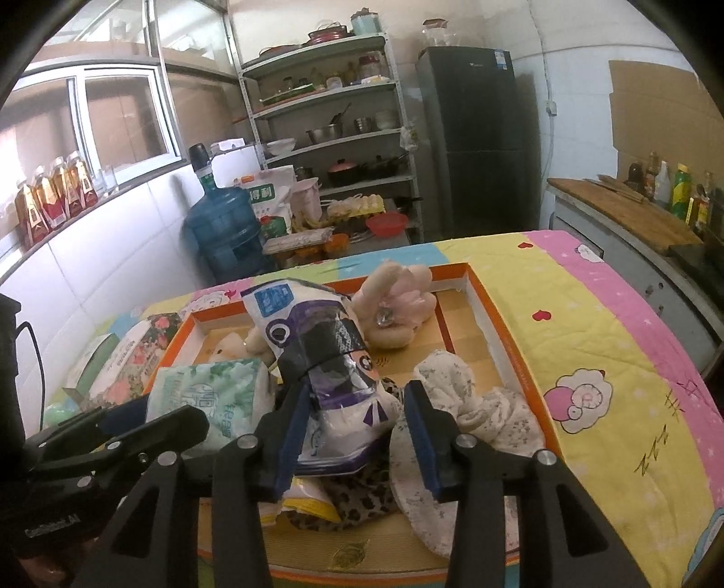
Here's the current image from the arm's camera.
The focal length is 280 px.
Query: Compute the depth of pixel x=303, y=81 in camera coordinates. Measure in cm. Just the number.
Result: 146.5
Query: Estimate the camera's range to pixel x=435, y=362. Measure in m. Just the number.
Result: 0.136
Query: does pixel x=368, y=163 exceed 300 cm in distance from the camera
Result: No.
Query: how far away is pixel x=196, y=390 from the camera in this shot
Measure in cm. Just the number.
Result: 12.7
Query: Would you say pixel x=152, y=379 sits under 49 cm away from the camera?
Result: Yes.
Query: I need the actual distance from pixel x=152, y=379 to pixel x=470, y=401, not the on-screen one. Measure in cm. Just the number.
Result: 26.0
